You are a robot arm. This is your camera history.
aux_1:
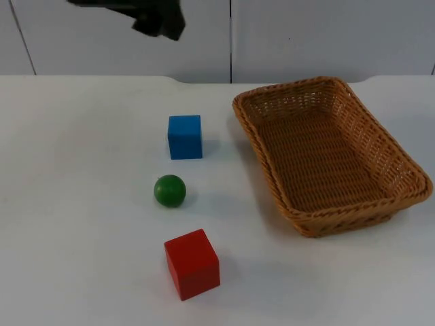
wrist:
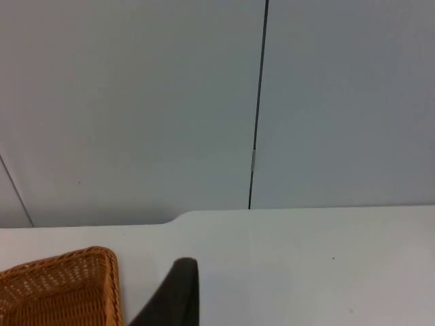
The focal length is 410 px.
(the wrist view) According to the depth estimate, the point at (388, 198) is 75 cm from the camera.
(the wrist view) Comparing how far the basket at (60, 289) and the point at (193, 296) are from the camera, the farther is the basket at (60, 289).
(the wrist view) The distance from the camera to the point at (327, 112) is 61 cm.
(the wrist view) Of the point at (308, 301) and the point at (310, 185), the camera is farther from the point at (310, 185).
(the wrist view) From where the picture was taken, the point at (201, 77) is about 56 cm away.
